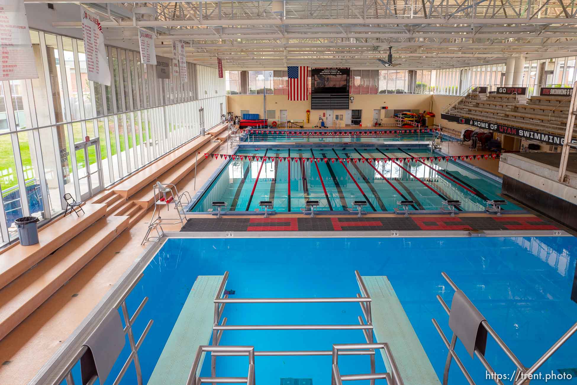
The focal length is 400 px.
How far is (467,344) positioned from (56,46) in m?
11.4

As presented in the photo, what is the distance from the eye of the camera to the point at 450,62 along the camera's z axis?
28.3 metres

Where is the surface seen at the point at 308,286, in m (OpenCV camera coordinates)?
(0.40, 1.88, 8.05)

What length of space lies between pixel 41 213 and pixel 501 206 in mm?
12979

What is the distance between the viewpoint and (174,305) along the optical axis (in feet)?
24.0

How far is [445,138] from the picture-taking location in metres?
29.3

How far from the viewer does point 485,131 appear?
24.0 meters

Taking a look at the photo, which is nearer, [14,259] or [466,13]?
[14,259]

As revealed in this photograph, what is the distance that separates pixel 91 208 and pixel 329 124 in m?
28.6

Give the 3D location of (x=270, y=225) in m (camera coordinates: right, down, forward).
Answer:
(-0.49, 0.91, 11.03)

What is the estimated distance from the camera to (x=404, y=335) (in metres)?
3.18

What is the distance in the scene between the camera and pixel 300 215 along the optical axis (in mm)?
11930

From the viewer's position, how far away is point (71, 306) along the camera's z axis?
6.92 metres

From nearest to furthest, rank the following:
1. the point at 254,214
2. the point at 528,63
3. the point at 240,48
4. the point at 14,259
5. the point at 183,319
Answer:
the point at 183,319 → the point at 14,259 → the point at 254,214 → the point at 240,48 → the point at 528,63

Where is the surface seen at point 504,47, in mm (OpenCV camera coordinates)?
(9460, -6343, 17516)

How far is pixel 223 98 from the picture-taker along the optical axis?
36.6 metres

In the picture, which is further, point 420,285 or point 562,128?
point 562,128

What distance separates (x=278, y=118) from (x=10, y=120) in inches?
1168

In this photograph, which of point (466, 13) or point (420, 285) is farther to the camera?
point (466, 13)

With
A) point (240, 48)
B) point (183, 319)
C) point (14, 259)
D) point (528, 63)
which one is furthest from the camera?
point (528, 63)

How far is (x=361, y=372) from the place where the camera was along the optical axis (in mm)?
6113

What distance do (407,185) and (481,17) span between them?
6.89 metres

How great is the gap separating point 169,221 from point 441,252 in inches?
287
